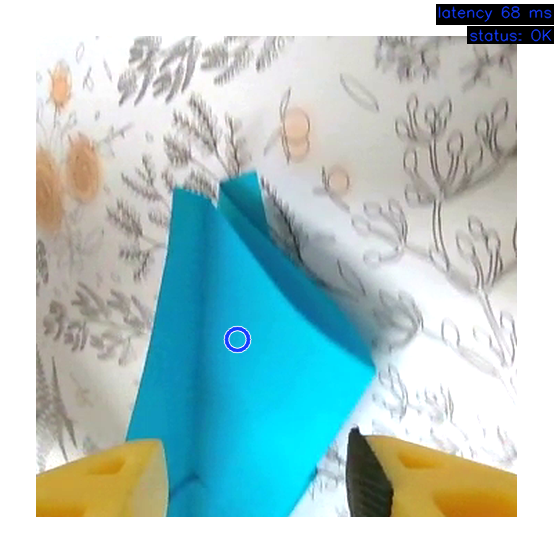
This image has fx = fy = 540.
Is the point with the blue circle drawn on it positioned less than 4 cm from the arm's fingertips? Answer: no
